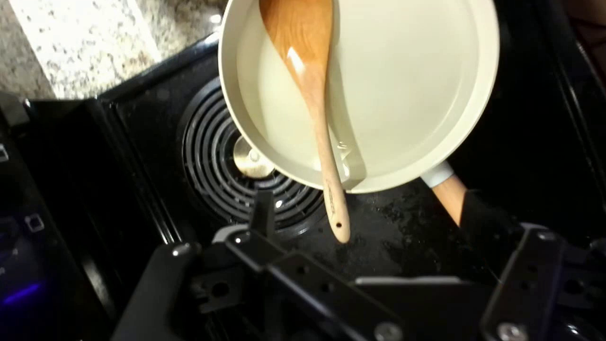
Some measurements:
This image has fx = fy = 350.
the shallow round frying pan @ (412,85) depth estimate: 39.2 cm
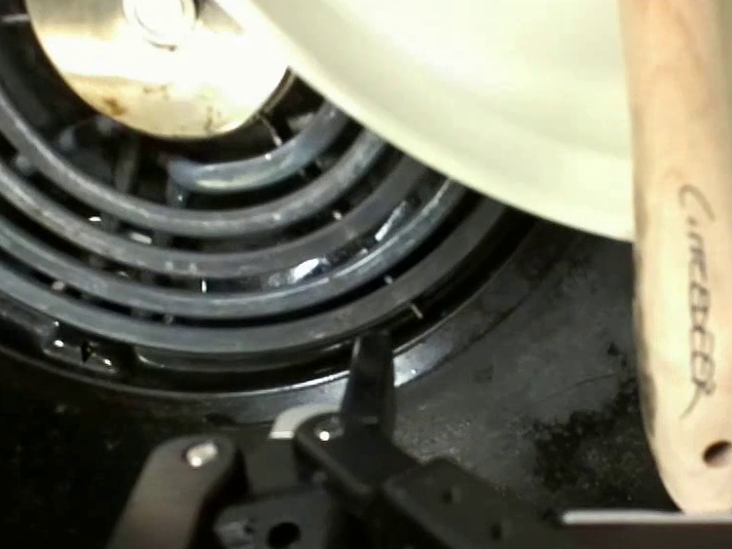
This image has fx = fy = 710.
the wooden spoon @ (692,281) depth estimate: 11.6 cm
